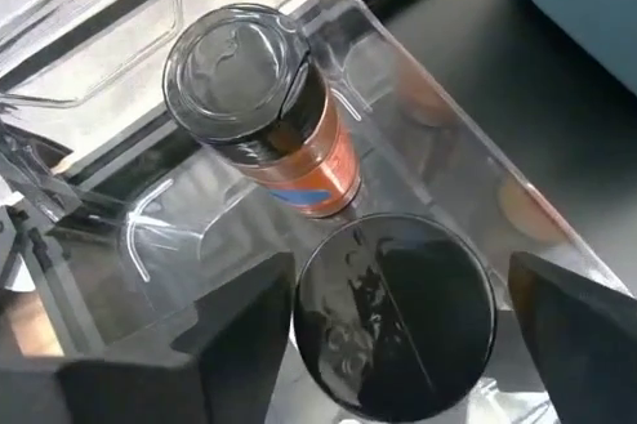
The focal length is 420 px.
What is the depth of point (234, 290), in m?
0.08
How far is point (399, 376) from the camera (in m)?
0.09
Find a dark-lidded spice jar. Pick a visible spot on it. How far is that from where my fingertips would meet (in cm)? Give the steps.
Where the fingertips would meet: at (404, 269), depth ≈ 11.0 cm
Dark-lidded spice jar: at (395, 315), depth ≈ 9.3 cm
Ahead = object depth − fingertip depth = 9.3 − 11.0 = -1.7 cm
Right of the fingertips ≈ -0.4 cm
Down from the fingertips ≈ 0.7 cm
Distance = √(ahead² + right² + down²) = √((-1.7)² + (-0.4)² + 0.7²) = 1.9 cm
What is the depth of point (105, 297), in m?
0.21
